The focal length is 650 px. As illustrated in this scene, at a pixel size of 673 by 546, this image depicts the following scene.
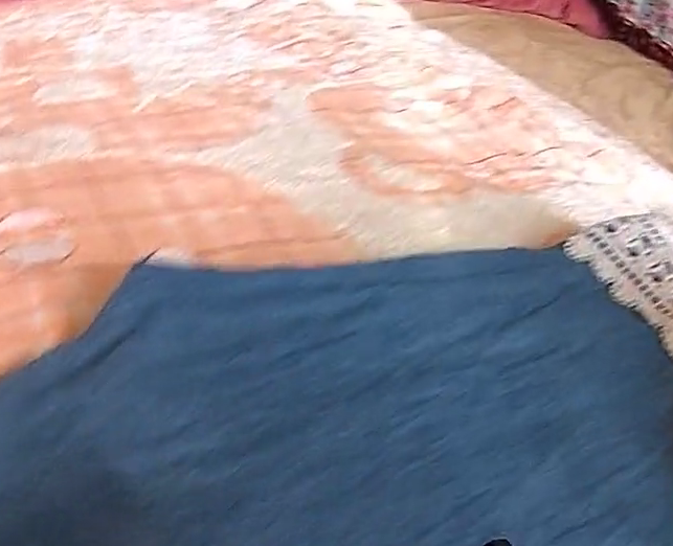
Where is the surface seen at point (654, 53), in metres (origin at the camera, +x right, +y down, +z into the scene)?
(0.574, -0.399, 0.999)

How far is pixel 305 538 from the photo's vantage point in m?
0.179

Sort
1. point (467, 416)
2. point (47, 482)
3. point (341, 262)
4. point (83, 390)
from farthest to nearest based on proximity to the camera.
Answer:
1. point (341, 262)
2. point (467, 416)
3. point (83, 390)
4. point (47, 482)

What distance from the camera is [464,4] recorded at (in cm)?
98.3

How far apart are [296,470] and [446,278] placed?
13.3 cm

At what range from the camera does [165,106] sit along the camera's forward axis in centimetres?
42.6

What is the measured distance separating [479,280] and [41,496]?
214mm

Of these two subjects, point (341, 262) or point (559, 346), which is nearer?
point (559, 346)

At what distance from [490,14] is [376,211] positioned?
0.751m

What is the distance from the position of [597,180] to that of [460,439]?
31.3 centimetres

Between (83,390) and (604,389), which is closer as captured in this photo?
(83,390)

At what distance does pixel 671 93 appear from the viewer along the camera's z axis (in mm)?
823

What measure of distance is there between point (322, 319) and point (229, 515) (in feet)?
0.307

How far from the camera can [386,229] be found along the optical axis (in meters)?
0.344

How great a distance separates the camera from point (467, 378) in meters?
0.247

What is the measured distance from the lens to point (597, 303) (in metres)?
0.302

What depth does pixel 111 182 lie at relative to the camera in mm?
337

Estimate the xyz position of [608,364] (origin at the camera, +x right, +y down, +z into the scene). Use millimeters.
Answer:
(124, 36, 272)

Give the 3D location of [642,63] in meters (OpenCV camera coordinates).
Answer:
(0.522, -0.362, 0.959)

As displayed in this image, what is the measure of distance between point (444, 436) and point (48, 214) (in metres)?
0.219

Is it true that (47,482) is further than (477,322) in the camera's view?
No

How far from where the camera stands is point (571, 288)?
308mm

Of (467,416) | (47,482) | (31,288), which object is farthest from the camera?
(31,288)
